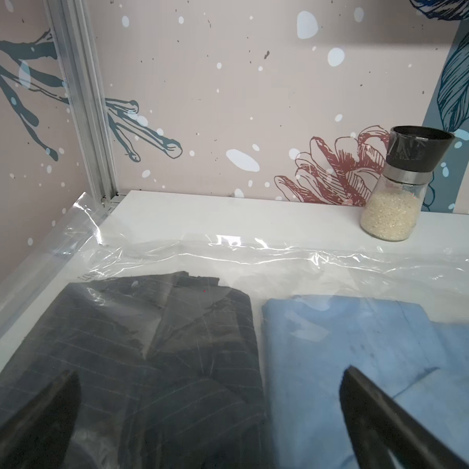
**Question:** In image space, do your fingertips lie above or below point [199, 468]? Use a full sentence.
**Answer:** The fingertips appear above point [199, 468] in the photo.

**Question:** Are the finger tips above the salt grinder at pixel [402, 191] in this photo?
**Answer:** No.

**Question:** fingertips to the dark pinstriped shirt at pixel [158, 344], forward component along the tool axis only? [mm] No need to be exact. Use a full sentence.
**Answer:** Moving straight along its axis, the tool tip reaches the level of the dark pinstriped shirt at pixel [158, 344] after 87 mm.

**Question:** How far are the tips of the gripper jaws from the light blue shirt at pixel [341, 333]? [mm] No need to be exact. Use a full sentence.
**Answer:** The light blue shirt at pixel [341, 333] sits 169 mm from the gripper's fingertips.

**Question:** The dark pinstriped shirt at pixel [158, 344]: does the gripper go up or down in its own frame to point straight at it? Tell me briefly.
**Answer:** It's down in the gripper's frame.

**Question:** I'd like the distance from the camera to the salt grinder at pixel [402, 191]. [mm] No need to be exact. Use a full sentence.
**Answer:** The salt grinder at pixel [402, 191] appears at a camera distance of 324 mm.

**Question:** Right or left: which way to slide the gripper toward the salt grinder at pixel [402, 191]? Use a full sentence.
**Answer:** With the gripper as reference, the salt grinder at pixel [402, 191] sits to the right.

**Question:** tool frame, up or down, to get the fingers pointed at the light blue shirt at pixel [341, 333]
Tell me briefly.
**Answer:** Move down.

